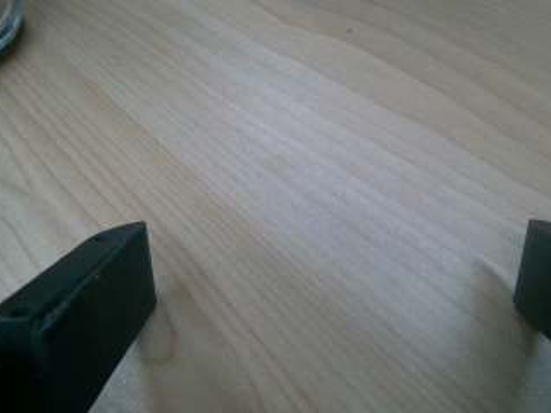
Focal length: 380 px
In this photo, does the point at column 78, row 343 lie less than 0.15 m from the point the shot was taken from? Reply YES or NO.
YES
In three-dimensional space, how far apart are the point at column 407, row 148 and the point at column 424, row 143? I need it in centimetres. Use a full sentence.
The vector from the point at column 407, row 148 to the point at column 424, row 143 has a length of 0.8 cm.
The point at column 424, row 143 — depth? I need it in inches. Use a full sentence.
The camera is separated from the point at column 424, row 143 by 6.0 in.
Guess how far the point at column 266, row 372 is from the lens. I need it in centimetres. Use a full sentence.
The estimated depth of the point at column 266, row 372 from the camera is 11.6 cm.
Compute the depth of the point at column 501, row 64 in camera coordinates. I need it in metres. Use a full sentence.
From the viewpoint of this photo, the point at column 501, row 64 is 0.172 m away.
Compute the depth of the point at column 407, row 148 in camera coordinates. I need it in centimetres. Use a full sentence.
In camera coordinates, the point at column 407, row 148 has a depth of 15.2 cm.
